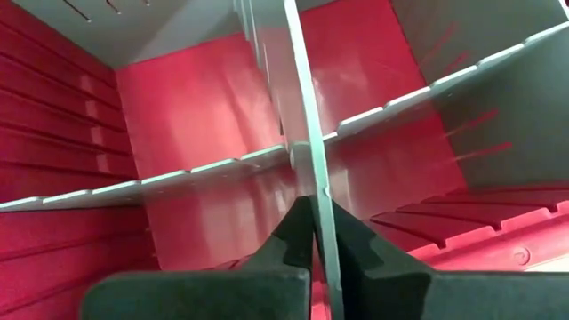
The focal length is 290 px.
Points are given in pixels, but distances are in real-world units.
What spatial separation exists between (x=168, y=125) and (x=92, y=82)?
0.088 m

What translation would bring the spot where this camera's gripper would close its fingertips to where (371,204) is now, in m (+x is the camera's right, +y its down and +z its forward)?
(0.079, 0.028, 0.204)

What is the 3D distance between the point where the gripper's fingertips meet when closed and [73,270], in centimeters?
20.5

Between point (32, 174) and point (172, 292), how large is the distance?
24.4 centimetres

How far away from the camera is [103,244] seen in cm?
24.4

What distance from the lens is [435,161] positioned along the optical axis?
0.315 m

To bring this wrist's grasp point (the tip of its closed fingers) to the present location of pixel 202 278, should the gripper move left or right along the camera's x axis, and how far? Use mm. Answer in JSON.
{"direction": "left", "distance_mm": 21}

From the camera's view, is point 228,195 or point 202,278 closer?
point 202,278

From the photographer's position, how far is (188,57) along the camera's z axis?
356mm

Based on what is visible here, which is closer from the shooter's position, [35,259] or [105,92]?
[35,259]

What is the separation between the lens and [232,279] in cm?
3.5

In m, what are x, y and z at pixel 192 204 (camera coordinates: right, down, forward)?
(-0.106, 0.048, 0.317)

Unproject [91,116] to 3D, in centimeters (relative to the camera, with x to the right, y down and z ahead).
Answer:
(-20.2, -4.6, 29.1)

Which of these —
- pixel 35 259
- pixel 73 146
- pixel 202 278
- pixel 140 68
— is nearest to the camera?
pixel 202 278

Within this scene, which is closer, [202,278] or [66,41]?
[202,278]

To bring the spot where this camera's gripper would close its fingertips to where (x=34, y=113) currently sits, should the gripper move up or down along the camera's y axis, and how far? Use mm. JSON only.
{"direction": "up", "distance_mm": 56}

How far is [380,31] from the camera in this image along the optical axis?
13.94 inches

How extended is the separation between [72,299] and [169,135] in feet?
0.630

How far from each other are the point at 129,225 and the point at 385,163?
0.903 ft

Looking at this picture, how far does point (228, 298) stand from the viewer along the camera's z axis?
0.036m

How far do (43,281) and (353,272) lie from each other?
0.719 ft

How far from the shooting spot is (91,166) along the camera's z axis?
0.879ft

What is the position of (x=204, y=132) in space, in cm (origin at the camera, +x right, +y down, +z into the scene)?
(-10.0, -3.4, 34.1)

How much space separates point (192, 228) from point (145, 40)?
218 millimetres

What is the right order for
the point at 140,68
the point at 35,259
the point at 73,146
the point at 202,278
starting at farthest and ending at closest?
the point at 140,68
the point at 73,146
the point at 35,259
the point at 202,278

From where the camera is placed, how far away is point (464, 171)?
0.303 m

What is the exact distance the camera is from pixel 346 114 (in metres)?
0.339
